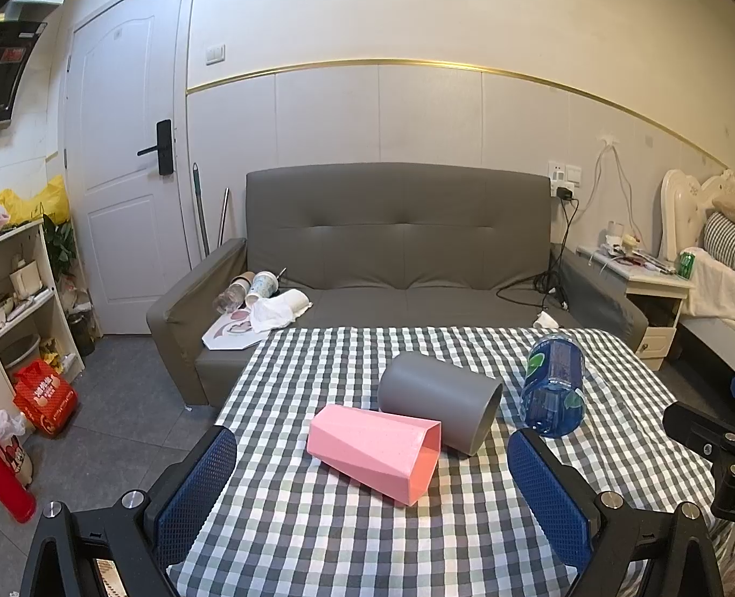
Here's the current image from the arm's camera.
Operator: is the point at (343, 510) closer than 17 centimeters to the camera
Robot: Nope
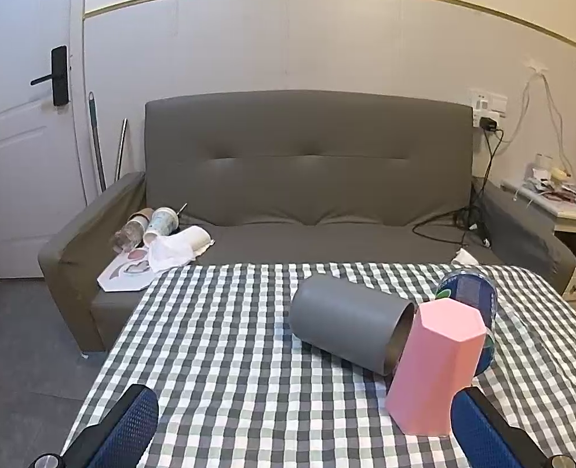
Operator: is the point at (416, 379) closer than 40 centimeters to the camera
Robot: Yep
